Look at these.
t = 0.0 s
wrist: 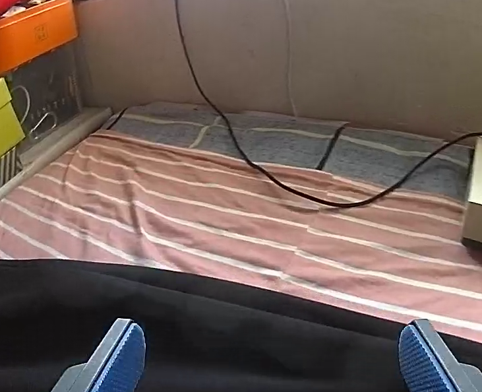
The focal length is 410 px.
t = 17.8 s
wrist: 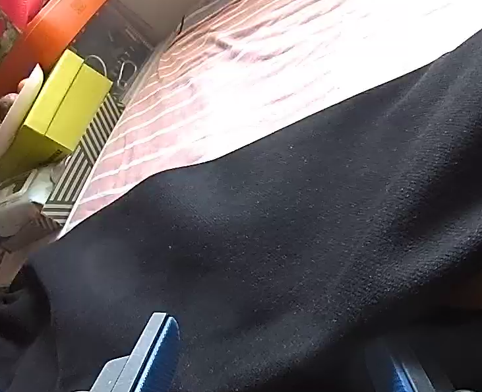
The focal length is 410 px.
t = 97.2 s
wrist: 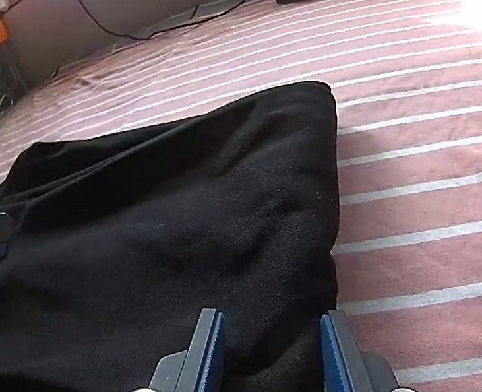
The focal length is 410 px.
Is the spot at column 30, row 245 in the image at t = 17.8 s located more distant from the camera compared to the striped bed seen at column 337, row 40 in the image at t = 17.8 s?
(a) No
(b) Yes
(b)
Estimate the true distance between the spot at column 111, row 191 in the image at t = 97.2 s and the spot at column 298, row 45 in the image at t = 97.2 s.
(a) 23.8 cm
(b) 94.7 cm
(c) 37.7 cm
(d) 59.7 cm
(a)
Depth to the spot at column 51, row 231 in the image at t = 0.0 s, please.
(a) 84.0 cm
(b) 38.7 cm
(b)
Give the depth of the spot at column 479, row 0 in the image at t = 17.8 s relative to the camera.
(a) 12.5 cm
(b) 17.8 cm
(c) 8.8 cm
(b)
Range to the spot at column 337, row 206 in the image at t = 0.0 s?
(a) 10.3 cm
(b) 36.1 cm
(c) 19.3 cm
(b)
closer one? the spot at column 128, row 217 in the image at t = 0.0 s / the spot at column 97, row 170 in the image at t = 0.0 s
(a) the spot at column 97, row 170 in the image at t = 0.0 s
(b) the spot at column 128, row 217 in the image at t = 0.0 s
(b)
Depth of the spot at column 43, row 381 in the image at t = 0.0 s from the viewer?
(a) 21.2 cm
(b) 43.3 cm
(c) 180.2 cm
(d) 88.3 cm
(a)
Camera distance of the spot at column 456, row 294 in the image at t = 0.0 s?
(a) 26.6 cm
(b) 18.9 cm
(a)
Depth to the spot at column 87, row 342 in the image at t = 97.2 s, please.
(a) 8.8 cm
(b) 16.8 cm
(b)
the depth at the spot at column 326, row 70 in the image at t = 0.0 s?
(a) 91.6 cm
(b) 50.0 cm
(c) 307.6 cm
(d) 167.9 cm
(b)
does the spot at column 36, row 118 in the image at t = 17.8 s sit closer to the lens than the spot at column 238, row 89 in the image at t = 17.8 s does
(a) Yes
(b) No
(b)
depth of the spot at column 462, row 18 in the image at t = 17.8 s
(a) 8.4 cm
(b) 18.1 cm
(b)
